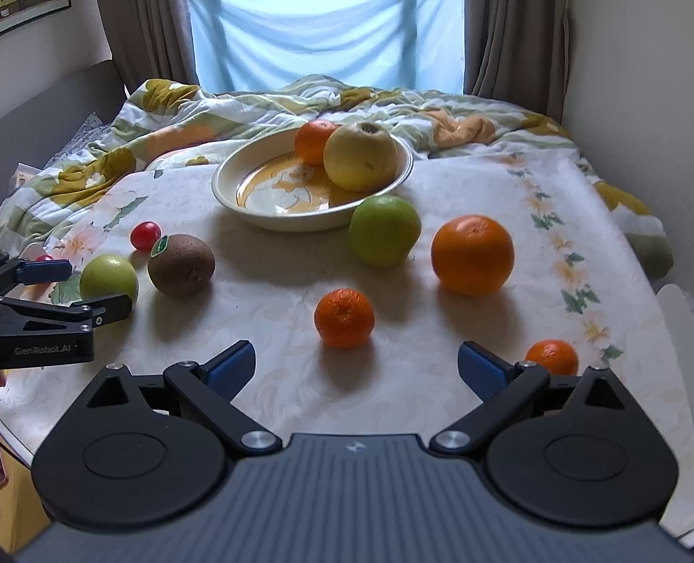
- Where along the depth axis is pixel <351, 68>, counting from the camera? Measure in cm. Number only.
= 129.2
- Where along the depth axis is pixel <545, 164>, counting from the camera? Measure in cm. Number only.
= 34.1
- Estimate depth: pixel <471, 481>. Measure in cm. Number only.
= 4.6
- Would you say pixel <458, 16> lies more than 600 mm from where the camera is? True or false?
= true
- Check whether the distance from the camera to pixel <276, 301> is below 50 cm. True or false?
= true
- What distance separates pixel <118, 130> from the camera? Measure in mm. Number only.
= 882
